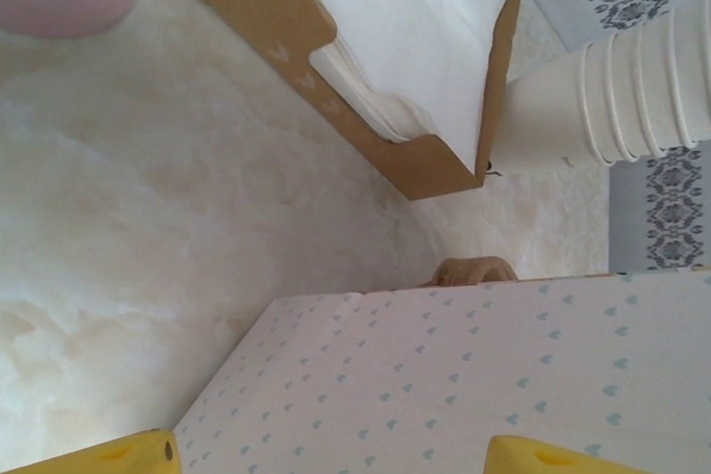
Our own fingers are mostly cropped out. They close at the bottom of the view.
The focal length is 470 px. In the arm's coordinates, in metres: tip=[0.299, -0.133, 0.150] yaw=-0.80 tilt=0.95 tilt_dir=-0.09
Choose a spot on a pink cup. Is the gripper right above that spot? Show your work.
Pink cup: at (39, 16)
Spot straight below the gripper: (86, 393)
Error right in the picture: about -0.030 m
Error up in the picture: about 0.140 m
Picture right, in the arm's axes = (cos(yaw), sin(yaw)) = (cos(-0.80), sin(-0.80)) = (0.697, -0.717)
Picture up, in the arm's axes = (-sin(yaw), cos(yaw)) = (0.717, 0.697)
Move = error right * picture right + error up * picture up = -0.030 * (0.697, -0.717) + 0.140 * (0.717, 0.697) = (0.079, 0.119) m
Target = tip + move = (0.299, -0.133) + (0.079, 0.119) = (0.378, -0.014) m
Length of the move = sqrt(0.079^2 + 0.119^2) = 0.143 m
Lined up (within 0.02 m)? 0.143 >= 0.02, so no
